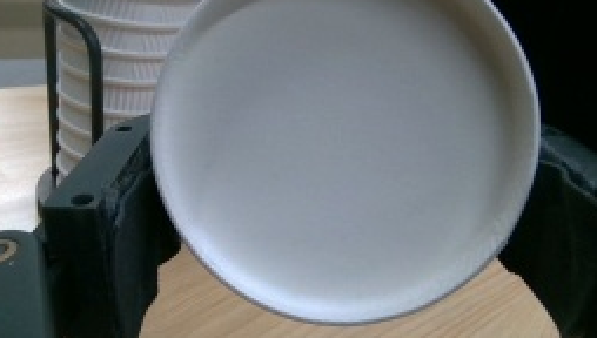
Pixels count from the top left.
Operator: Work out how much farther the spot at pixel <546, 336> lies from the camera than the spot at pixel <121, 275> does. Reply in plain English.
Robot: The spot at pixel <546, 336> is farther by 22.8 centimetres.
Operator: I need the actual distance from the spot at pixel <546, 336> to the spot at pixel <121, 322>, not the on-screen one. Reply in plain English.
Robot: Straight line: 29.3 centimetres.
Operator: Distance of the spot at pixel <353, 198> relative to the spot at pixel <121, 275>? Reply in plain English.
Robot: Just about 3.9 centimetres.
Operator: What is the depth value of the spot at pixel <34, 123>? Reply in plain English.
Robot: It's 41.3 centimetres away.
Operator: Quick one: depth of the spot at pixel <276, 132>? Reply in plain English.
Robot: The spot at pixel <276, 132> sits about 8.7 centimetres away.
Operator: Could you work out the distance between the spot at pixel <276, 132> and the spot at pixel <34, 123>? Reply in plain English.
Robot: Close to 39.3 centimetres.
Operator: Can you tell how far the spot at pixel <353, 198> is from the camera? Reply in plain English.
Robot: Its depth is about 8.7 centimetres.
